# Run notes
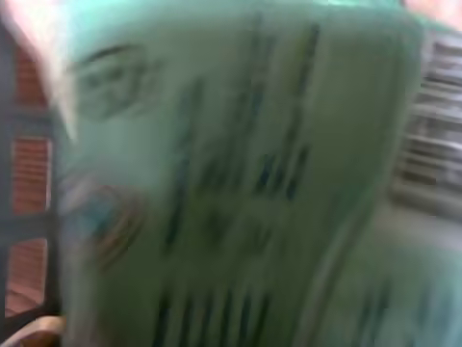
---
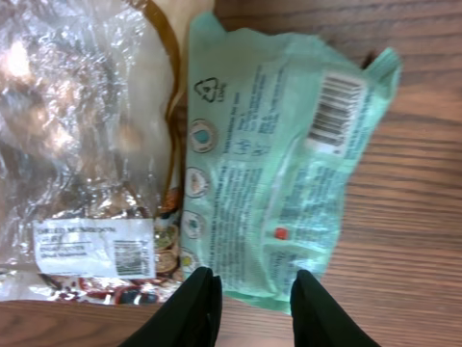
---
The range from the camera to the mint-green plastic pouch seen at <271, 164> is 11.6 cm.
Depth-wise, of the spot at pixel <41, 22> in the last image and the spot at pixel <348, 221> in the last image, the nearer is the spot at pixel <41, 22> in the last image.
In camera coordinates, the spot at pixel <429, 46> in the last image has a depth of 11.9 cm.
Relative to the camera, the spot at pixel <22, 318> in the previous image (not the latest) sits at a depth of 11.1 cm.
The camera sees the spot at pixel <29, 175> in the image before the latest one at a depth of 11.0 cm.
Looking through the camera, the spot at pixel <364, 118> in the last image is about 11.0 cm away.
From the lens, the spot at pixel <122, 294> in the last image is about 17.4 cm away.
